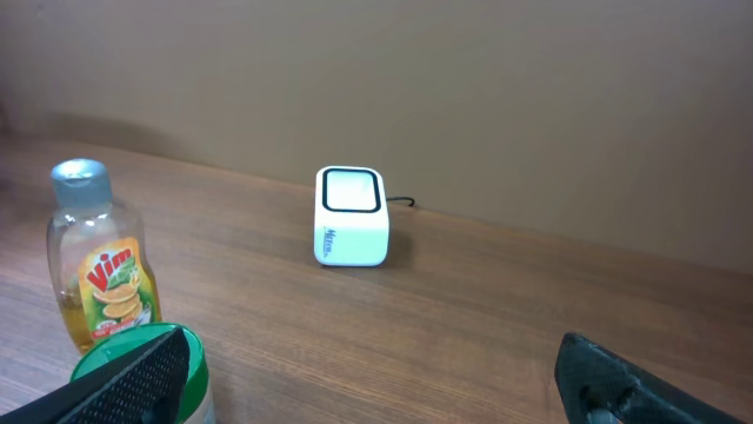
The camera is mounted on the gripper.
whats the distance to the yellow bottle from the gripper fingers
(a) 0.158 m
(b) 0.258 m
b
